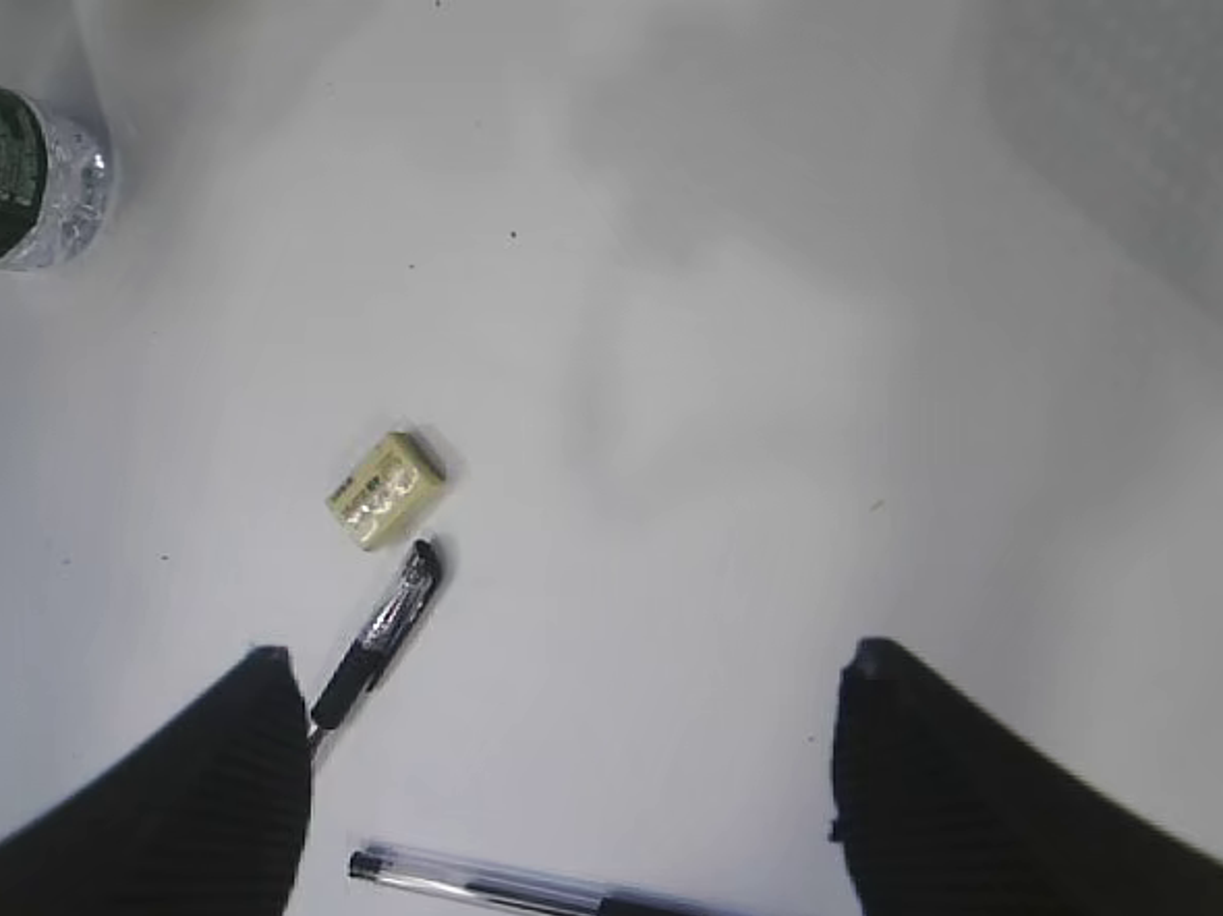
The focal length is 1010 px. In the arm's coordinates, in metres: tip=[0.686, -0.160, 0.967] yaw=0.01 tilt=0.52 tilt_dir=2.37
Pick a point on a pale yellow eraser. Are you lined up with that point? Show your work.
Pale yellow eraser: pixel (392, 485)
Where the gripper would land: (789, 510)
Error right in the image ≈ -0.119 m
Error up in the image ≈ 0.004 m
Image right, in the arm's axes = (cos(yaw), sin(yaw)) = (cos(0.01), sin(0.01)) = (1.000, 0.010)
Image up, in the arm's axes = (-sin(yaw), cos(yaw)) = (-0.010, 1.000)
Move = error right × image right + error up × image up = -0.119 × (1.000, 0.010) + 0.004 × (-0.010, 1.000) = (-0.119, 0.003) m
New position = tip + move = (0.686, -0.160) + (-0.119, 0.003) = (0.567, -0.157) m
Length of the move = √((-0.119)² + 0.003²) = 0.119 m
Lined up (within 0.02 m)? 0.119 ≥ 0.02, so no
